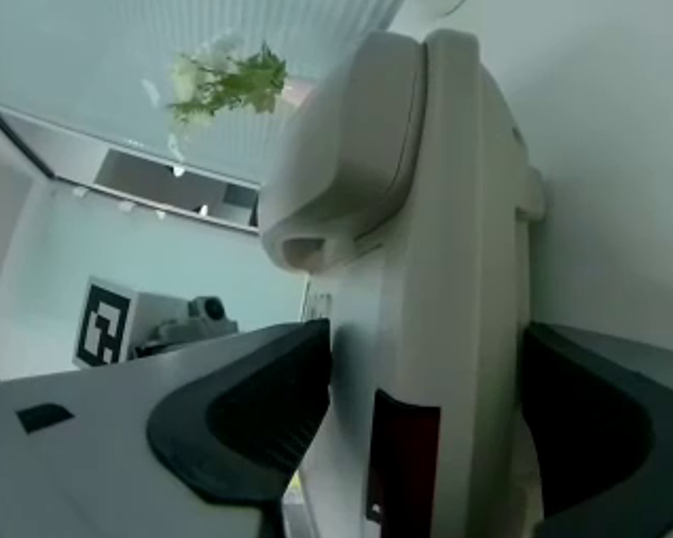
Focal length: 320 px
Q1. What distance is the telephone at <453, 259> from the camera at?
A1. 6.3 cm.

Q2. How long would a straight line from the surface at <441, 138> to the telephone at <453, 259> be?
A2. Estimated: 2.6 cm.

Q3. Tell me if the surface at <434, 5> is beyond 44 cm from the camera. Answer yes or no.
A3. No

Q4. Which object lies further away from the lens, the surface at <269, 291> or the surface at <587, 259>?
A4. The surface at <269, 291> is more distant.

Q5. What's the z-distance of the surface at <464, 123> from the camera?
A5. I'd say 6.0 cm.

Q6. What depth does the camera see the surface at <441, 138> at?
A6. 6.1 cm.

Q7. Is the surface at <608, 162> more distant from the camera than 4 cm? Answer yes or no.
A7. Yes

